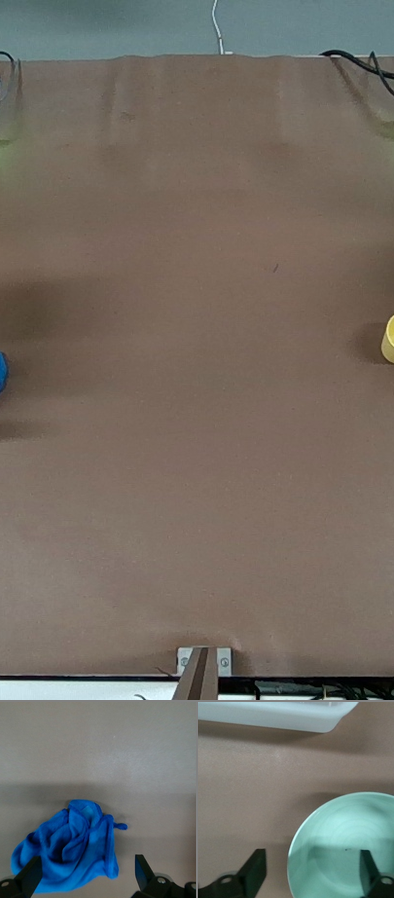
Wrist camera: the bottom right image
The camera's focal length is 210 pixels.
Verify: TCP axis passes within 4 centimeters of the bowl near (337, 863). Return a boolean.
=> true
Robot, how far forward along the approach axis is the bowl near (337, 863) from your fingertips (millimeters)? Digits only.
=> 36
